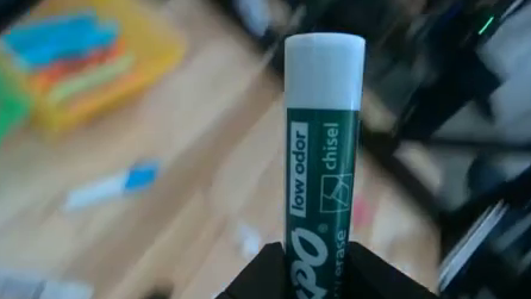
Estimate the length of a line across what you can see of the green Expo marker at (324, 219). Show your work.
True span ≈ 1.5 cm
Endpoints: (286, 219), (349, 220)
Span in pixels = √((349 - 286)² + (220 - 219)²) = 63 px
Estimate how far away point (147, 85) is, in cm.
36.5
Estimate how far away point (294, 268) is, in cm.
9.2
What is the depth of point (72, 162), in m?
0.32
